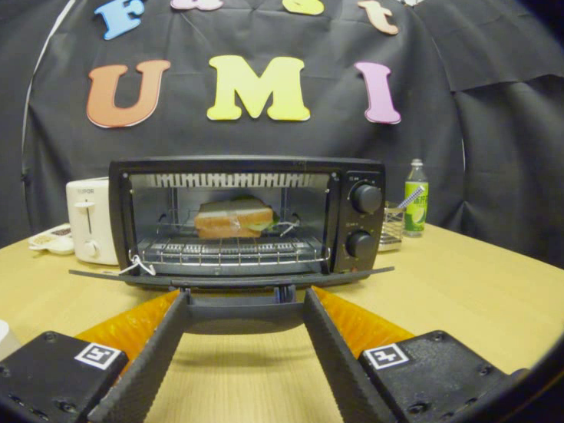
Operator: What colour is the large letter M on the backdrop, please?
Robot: The letter M is yellow.
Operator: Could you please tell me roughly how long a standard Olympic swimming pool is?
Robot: A standard Olympic swimming pool is 50 metres long.
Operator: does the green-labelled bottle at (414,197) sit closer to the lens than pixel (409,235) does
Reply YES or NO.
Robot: YES
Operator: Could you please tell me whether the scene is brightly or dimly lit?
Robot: Brightly lit
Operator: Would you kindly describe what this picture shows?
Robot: A gripper is in front of a black toaster oven with food inside, on a light wooden table with a toaster and a bottle nearby, against a dark backdrop decorated with colourful letters.
